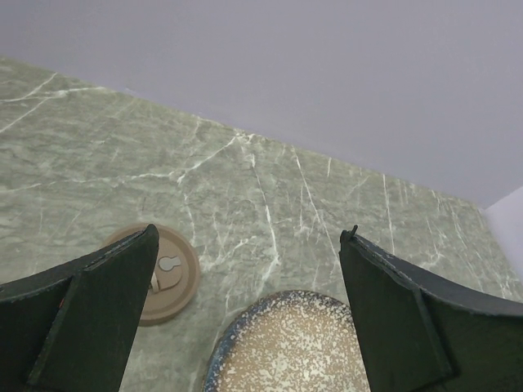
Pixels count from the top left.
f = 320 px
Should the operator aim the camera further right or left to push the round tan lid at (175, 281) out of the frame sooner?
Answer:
Right.
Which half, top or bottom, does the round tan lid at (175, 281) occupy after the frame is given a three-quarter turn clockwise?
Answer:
Bottom.
